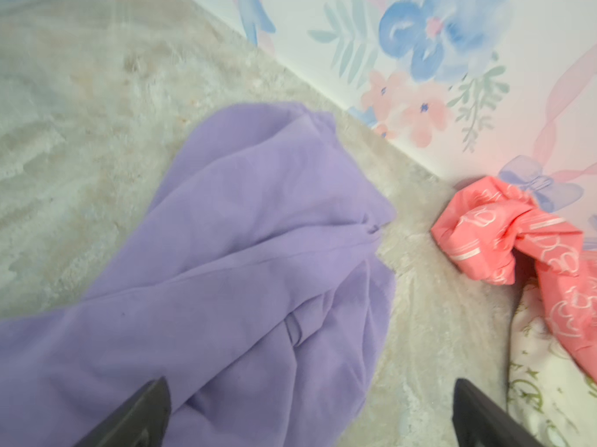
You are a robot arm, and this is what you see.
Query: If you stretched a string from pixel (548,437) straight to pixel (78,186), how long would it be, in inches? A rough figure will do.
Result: Around 17 in.
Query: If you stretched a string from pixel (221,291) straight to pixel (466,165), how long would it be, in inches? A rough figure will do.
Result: Around 19 in.
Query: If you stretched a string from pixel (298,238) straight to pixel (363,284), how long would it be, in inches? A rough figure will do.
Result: Around 4 in.
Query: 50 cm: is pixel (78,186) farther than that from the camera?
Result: no
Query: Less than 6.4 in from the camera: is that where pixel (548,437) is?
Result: no
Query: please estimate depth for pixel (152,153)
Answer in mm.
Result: Looks like 251 mm.
